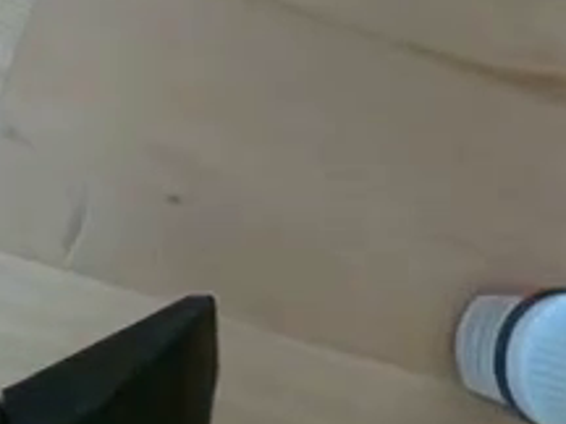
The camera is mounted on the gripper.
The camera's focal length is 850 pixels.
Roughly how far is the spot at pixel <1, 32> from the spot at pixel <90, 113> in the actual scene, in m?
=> 0.018m
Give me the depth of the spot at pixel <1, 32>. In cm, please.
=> About 13.3cm from the camera.
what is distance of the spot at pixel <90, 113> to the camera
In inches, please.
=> The spot at pixel <90, 113> sits about 5.2in away.
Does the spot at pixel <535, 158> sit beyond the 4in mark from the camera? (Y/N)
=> Y
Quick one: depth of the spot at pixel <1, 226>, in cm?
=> 13.1cm.
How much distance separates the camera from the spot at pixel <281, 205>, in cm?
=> It's 13.3cm away.
